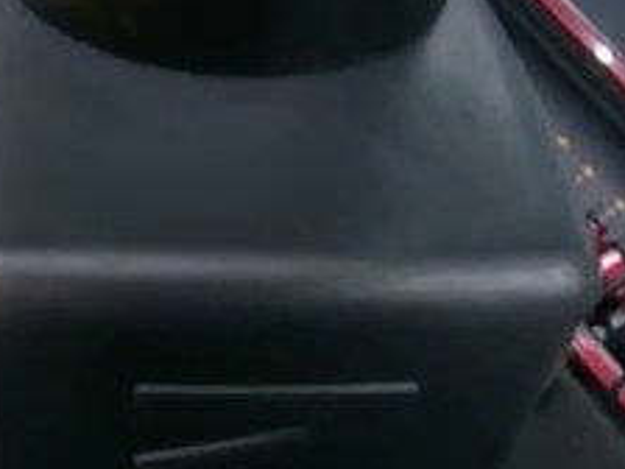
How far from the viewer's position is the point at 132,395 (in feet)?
0.18

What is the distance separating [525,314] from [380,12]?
0.84 inches

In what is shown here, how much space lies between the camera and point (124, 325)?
52 mm

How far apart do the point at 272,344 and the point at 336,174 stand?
1.2 centimetres

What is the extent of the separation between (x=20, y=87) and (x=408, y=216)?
26 millimetres

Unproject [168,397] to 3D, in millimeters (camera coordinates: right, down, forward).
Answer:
(-9, 10, 57)

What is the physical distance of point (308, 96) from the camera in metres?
0.06

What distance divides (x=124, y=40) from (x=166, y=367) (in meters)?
0.02

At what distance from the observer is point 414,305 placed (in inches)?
2.17

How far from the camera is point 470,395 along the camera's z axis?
0.06 metres

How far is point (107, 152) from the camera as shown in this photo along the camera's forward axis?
2.19 inches

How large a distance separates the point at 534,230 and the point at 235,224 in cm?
1.8

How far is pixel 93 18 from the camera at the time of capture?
0.194ft

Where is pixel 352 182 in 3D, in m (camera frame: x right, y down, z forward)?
(0.002, -0.003, 0.058)

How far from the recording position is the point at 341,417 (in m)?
0.06

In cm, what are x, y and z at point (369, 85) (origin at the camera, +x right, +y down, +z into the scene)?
(0.4, -1.0, 6.3)

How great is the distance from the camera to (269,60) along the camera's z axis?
0.200 feet
